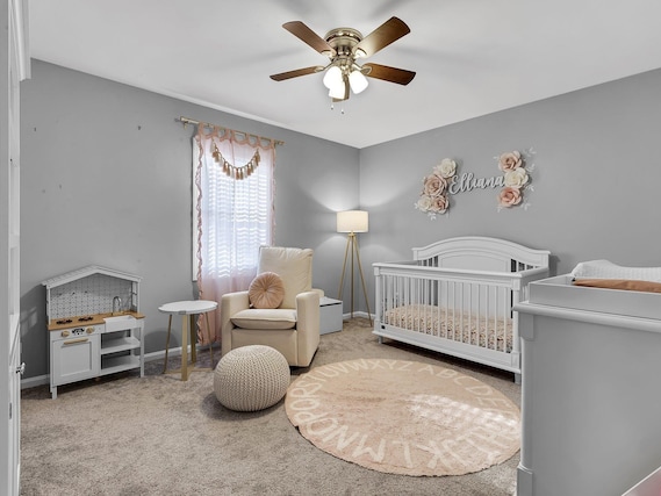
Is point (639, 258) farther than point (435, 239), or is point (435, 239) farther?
point (435, 239)

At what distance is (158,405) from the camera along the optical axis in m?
2.31

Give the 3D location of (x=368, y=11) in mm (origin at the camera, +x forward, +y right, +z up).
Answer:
(2020, 215, 1346)

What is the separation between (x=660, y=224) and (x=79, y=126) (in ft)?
14.9

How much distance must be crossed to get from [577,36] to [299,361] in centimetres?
296

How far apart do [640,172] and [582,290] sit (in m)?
2.32

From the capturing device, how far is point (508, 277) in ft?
9.19

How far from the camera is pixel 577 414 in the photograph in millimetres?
1250

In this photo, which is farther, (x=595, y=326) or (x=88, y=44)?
(x=88, y=44)

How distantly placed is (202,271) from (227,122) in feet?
5.04

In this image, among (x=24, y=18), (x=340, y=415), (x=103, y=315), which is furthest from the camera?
(x=103, y=315)

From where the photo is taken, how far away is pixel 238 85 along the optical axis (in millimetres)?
2968

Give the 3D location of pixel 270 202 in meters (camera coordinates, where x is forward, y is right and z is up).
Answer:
(3.93, -0.67, 0.50)

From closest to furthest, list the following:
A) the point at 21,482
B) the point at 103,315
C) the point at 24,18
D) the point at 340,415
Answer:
the point at 24,18, the point at 21,482, the point at 340,415, the point at 103,315

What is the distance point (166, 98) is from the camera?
322 cm

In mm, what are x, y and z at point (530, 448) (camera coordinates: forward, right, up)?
(1352, 751, -758)

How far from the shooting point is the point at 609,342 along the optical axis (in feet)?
3.90

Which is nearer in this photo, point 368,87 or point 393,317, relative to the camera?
point 368,87

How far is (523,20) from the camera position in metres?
2.09

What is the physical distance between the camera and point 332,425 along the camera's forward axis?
2.07 metres

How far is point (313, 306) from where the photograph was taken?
3.02m

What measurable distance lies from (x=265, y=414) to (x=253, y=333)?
0.81 m

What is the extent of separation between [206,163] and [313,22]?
5.85ft
